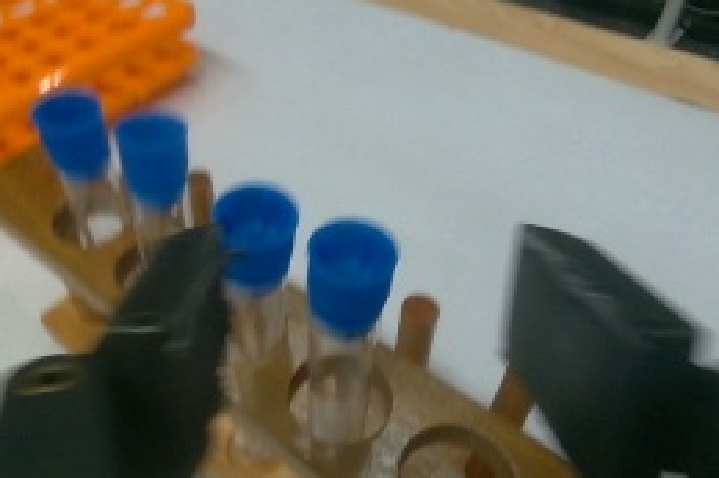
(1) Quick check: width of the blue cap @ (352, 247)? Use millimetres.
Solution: 14 mm
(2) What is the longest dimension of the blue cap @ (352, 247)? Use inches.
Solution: 0.8 in
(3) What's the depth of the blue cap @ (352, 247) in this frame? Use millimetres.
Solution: 110 mm
